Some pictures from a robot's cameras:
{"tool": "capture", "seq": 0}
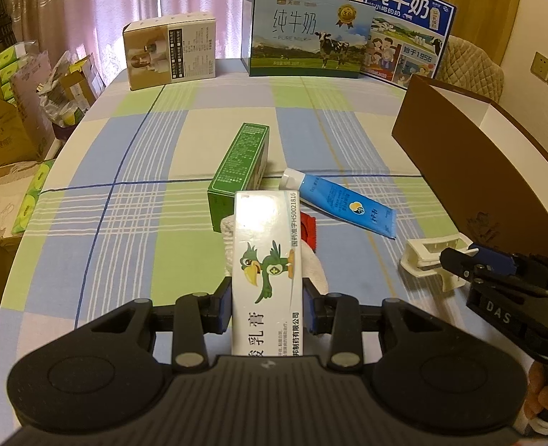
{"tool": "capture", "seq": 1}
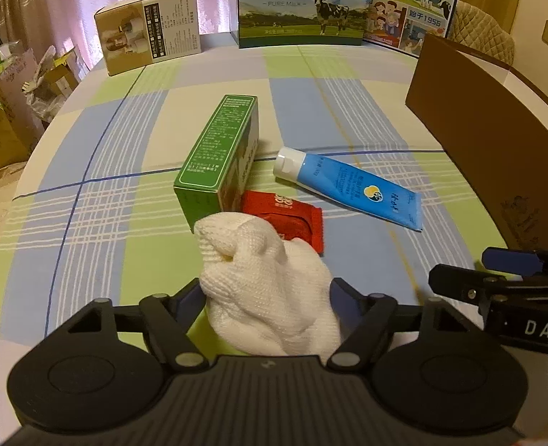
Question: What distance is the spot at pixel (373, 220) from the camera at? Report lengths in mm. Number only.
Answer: 208

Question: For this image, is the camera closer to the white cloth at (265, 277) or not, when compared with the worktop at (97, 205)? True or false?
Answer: true

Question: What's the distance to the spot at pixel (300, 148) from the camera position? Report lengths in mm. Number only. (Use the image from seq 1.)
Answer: 254

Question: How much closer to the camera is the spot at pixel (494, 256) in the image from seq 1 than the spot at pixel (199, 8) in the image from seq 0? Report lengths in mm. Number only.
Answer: 837

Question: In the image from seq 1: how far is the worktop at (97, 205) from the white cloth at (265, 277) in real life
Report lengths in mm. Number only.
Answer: 184

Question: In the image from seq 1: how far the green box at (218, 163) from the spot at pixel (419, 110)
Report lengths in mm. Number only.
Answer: 288

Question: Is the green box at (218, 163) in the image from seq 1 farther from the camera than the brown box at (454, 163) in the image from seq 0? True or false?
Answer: false

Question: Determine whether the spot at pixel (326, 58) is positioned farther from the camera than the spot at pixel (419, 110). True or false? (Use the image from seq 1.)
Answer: true

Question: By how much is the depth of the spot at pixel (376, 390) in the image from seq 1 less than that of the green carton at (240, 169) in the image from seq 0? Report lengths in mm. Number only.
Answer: 180

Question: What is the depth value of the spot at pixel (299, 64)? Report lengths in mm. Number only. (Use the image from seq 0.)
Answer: 493

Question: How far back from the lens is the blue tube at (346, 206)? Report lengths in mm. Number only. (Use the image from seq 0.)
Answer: 278

